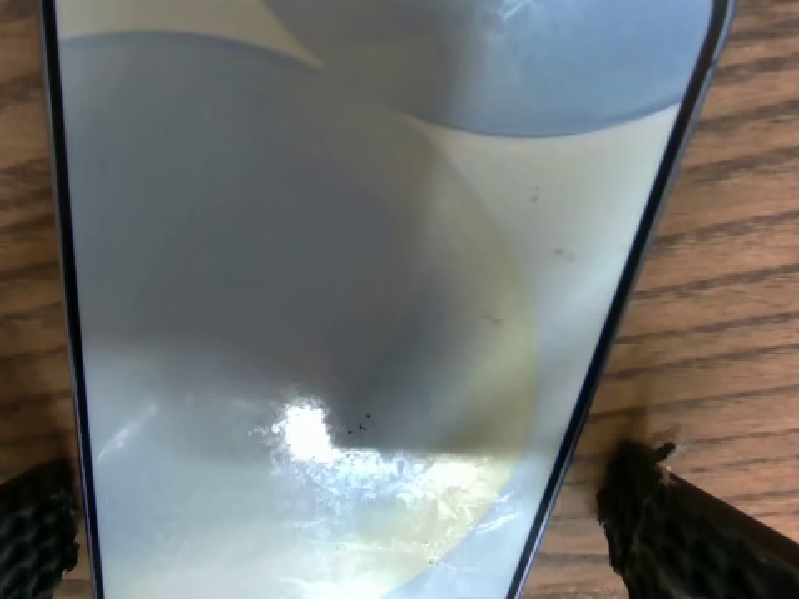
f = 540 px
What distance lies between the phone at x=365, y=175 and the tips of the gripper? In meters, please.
The gap is 0.057m.
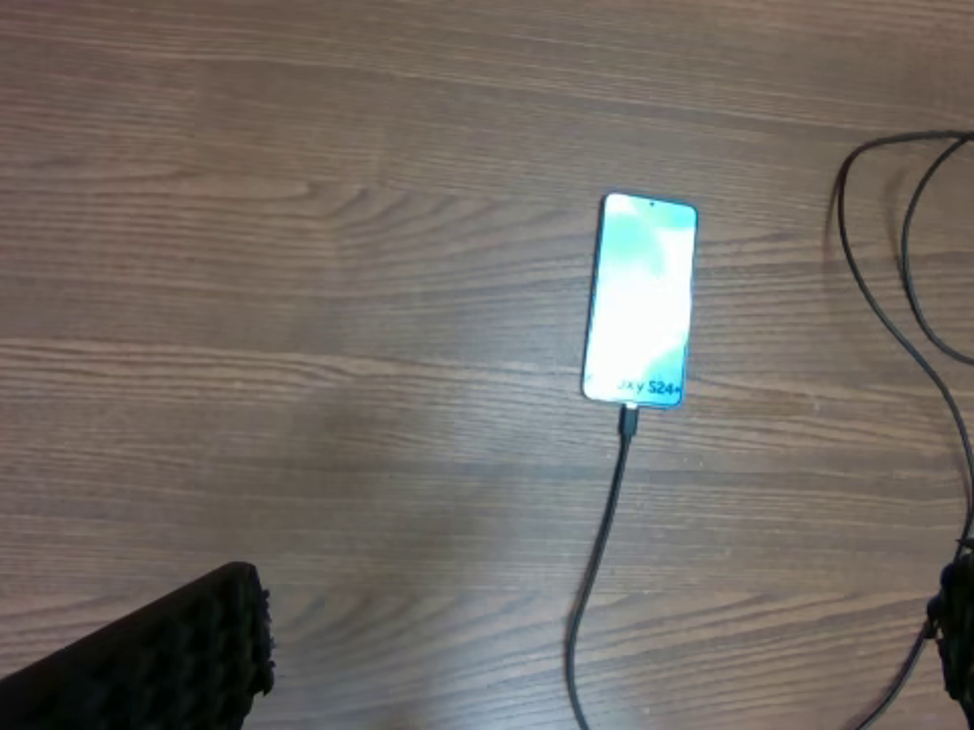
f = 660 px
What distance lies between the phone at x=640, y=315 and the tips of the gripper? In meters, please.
The gap is 0.404m.
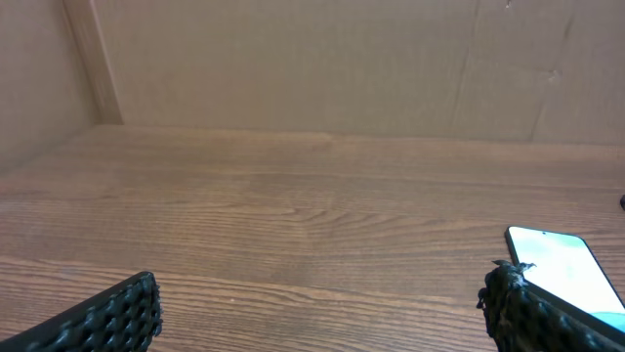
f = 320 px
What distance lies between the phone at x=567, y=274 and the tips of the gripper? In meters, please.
The gap is 0.323m.
